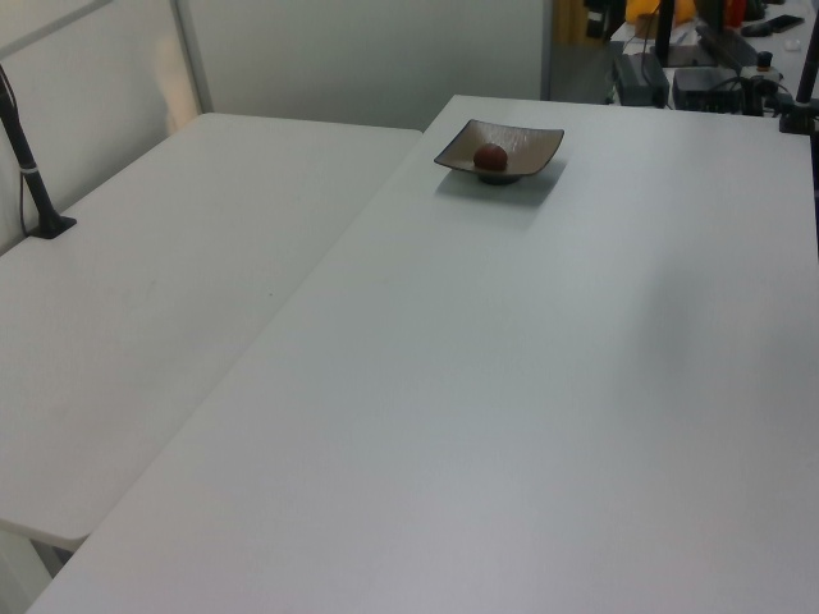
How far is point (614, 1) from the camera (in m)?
1.11
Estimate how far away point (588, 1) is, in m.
1.01
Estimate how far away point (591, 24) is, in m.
1.04
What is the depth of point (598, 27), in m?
1.04
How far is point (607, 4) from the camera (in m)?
1.02
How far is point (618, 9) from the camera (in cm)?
111.4
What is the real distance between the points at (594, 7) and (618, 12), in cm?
12.4
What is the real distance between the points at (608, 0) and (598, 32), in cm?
4.2
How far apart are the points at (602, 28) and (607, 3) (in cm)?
3.5
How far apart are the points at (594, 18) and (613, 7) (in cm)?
9.9
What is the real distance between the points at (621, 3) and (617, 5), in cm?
0.7
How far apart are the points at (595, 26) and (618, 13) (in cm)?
10.1
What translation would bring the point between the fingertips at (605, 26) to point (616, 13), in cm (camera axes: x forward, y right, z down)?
2.6, 2.1, -2.8
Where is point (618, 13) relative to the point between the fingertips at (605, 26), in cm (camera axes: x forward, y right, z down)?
2.4, 2.4, -2.7
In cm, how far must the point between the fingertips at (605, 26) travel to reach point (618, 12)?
4.4
